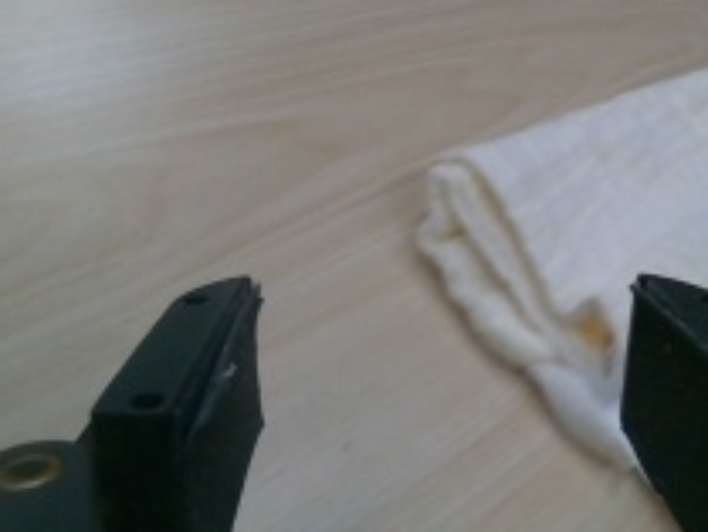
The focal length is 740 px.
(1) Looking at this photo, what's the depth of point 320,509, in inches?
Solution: around 6.2 inches
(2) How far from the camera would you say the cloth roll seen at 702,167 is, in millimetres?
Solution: around 248 millimetres
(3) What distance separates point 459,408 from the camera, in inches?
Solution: around 7.1 inches
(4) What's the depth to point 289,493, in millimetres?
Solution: around 158 millimetres
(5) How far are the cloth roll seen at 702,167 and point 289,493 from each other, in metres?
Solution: around 0.181 metres
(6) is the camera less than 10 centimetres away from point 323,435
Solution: no
